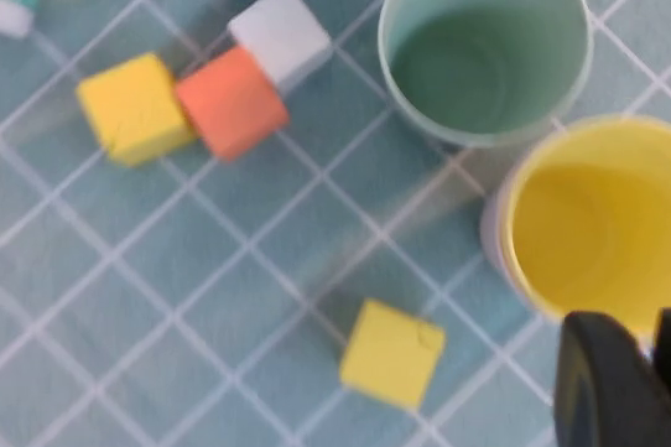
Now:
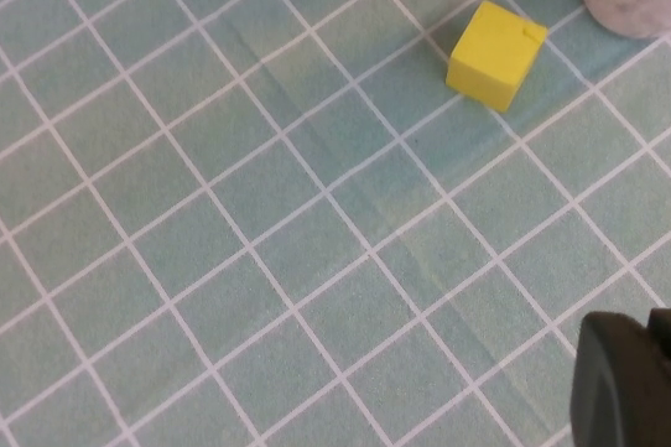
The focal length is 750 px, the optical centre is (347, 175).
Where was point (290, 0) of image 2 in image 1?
[143, 280]
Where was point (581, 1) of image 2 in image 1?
[480, 247]
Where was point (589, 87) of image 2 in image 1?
[497, 351]
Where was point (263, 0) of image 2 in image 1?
[109, 285]
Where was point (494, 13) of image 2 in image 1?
[384, 318]
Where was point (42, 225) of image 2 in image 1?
out of view
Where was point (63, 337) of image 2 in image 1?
out of view
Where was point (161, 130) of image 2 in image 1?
out of view
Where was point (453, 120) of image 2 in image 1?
[352, 411]
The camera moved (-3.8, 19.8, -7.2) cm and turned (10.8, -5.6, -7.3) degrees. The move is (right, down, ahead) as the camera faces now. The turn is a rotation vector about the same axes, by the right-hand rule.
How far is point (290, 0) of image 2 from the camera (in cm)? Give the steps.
Match in image 1: (143, 280)
Lens distortion: small
Corrected for the turn = (143, 280) rotated by (-10.8, 5.6, 7.3) degrees = (192, 402)
Disparity in y = 402 - 0 = 402 px
Pixels from centre = 402 - 175 = 227 px
Depth = (focal length * move down - pixels from centre * move ahead) / disparity = (750 * 19.8 - 227 * (-7.2)) / 402 = (14850 - (-1634.4)) / 402 = 16484.4 / 402 = 41.0 cm
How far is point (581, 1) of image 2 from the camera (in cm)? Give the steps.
Match in image 1: (480, 247)
Lens distortion: small
Corrected for the turn = (480, 247) rotated by (-10.8, 5.6, 7.3) degrees = (544, 420)
Disparity in y = 420 - 1 = 419 px
Pixels from centre = 420 - 175 = 245 px
Depth = (focal length * move down - pixels from centre * move ahead) / disparity = (750 * 19.8 - 245 * (-7.2)) / 419 = (14850 - (-1764)) / 419 = 16614 / 419 = 39.7 cm
